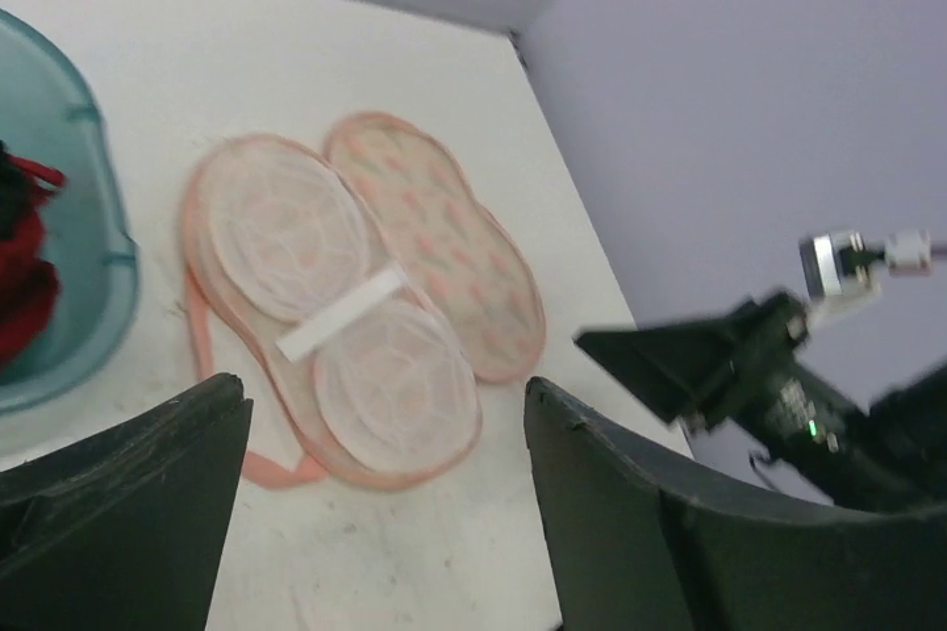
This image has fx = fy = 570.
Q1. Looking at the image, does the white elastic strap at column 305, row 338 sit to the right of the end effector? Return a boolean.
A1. false

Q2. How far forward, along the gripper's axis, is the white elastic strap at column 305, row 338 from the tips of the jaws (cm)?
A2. 19.9 centimeters

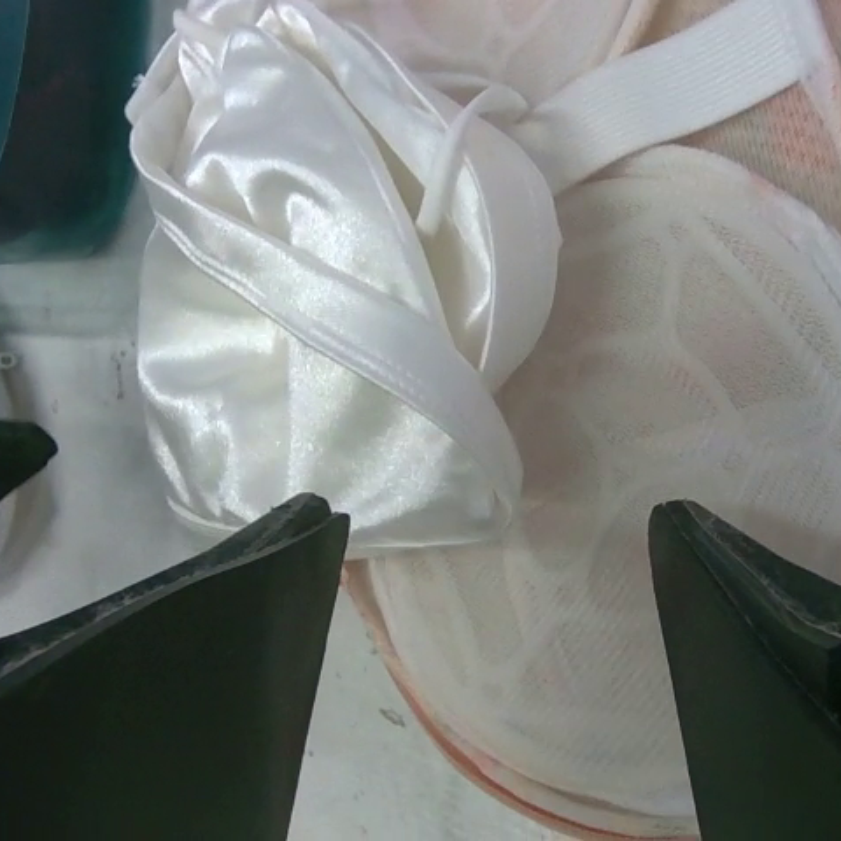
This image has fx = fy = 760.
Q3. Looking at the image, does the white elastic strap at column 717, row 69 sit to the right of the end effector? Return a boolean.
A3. true

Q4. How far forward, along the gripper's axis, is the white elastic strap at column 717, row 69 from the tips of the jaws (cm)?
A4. 7.8 centimeters

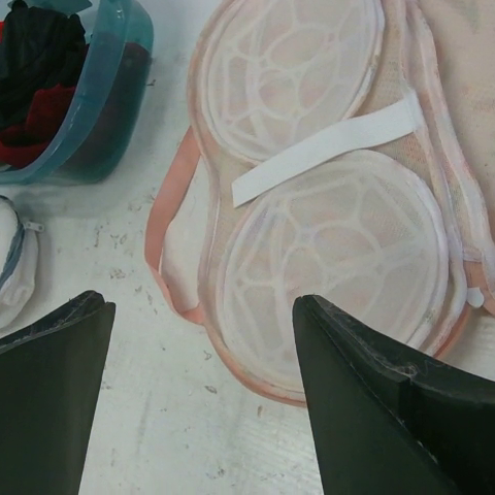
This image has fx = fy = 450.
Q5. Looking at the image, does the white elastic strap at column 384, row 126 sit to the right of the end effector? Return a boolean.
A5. true

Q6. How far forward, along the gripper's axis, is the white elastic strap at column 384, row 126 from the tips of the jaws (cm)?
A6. 14.4 centimeters

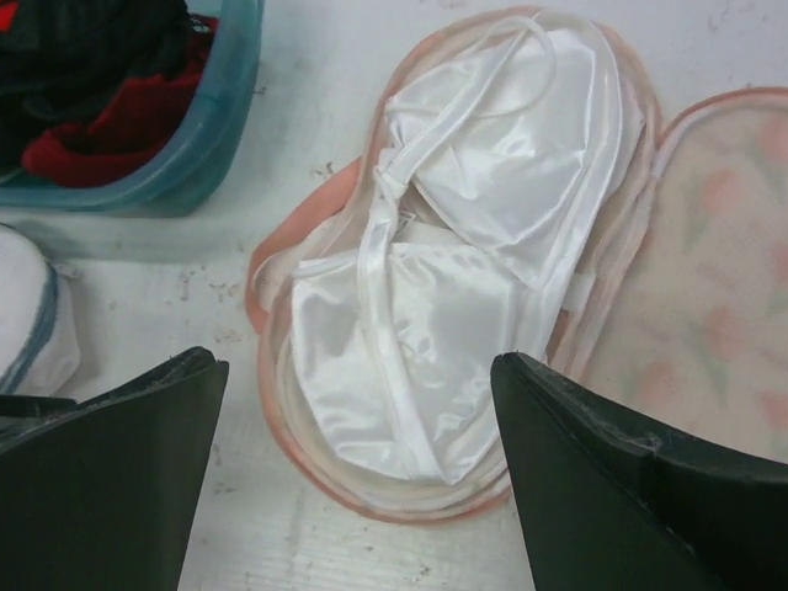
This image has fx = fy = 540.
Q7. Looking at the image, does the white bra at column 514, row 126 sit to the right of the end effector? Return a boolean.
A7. true

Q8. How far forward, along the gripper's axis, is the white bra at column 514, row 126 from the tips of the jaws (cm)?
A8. 18.8 centimeters

